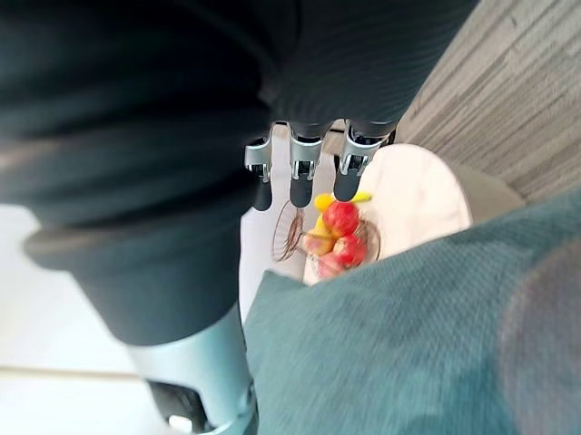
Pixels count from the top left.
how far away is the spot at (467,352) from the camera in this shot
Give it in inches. 5.1
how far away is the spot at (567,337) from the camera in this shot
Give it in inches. 4.0
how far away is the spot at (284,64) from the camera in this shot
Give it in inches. 2.4
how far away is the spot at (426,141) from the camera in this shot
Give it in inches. 33.7
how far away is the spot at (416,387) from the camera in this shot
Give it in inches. 5.5
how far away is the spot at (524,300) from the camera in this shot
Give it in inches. 4.7
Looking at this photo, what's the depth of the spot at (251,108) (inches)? 2.2
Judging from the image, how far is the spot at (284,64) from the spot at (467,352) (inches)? 5.7
